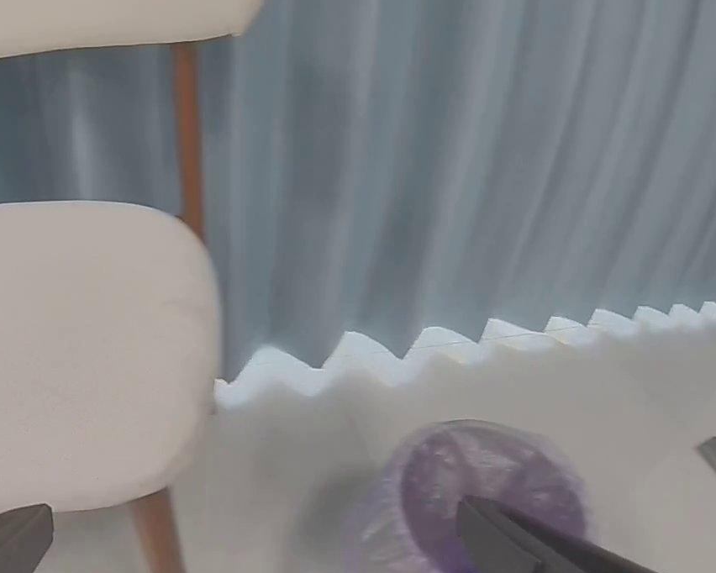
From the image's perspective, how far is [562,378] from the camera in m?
1.043

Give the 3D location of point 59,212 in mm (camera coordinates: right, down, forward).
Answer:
(-305, -80, 377)

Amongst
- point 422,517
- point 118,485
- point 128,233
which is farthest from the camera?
point 422,517

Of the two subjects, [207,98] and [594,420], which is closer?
[207,98]

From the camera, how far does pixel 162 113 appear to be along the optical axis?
1.695 feet

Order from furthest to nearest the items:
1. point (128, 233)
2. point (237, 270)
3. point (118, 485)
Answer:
1. point (237, 270)
2. point (128, 233)
3. point (118, 485)

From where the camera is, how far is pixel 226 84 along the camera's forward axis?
51.2 cm

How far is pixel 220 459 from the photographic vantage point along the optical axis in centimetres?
67.8

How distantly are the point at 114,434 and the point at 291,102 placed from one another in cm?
54.2

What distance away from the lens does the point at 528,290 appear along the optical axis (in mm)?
1025

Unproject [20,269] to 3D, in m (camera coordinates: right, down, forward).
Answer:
(-0.271, -0.016, 0.284)

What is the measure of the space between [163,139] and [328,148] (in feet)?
0.776

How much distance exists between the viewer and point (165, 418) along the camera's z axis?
0.694ft

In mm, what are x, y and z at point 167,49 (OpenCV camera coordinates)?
(-231, -311, 481)

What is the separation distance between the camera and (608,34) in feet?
2.321

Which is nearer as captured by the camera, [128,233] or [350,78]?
[128,233]

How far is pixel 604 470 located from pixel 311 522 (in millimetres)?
593

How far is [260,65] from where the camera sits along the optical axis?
1.794 ft

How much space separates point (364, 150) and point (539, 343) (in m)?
0.758

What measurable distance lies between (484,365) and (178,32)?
0.937 m

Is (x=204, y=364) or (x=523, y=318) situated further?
(x=523, y=318)

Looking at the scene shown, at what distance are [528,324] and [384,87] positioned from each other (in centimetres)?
70.6

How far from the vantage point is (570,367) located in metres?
1.081
